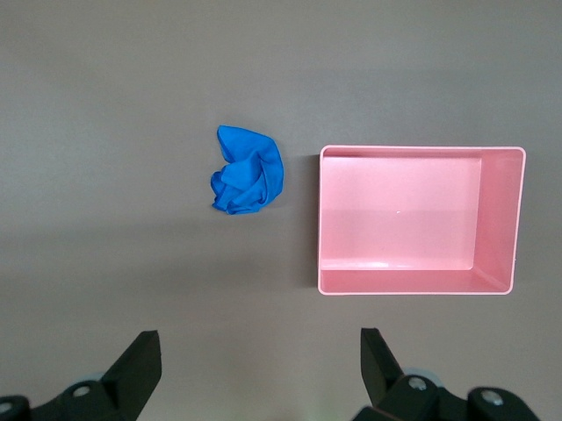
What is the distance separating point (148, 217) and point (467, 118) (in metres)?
0.619

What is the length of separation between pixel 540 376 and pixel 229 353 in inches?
24.97

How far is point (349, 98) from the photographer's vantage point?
611 mm

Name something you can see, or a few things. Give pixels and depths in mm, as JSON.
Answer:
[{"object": "crumpled royal-blue cloth", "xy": [248, 169], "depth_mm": 594}, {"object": "opaque pink bin", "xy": [497, 218], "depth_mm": 590}]

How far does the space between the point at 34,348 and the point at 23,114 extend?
0.461 meters

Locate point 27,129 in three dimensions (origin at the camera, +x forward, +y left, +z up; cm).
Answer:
(62.0, 47.0, 15.2)

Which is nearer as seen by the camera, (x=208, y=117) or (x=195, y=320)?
(x=208, y=117)

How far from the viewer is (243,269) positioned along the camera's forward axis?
0.658 meters

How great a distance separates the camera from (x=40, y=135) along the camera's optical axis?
621 millimetres

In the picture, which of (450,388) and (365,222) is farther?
(450,388)

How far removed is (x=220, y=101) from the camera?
0.613 m

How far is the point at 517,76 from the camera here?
605mm

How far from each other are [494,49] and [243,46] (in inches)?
17.57

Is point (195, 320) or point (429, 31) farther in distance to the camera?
point (195, 320)

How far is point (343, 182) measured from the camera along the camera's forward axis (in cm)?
63.0

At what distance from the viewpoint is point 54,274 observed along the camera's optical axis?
65.9 centimetres

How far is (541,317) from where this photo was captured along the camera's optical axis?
0.669 m

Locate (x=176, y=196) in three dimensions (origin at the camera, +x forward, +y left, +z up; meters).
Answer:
(0.638, 0.201, 0.030)
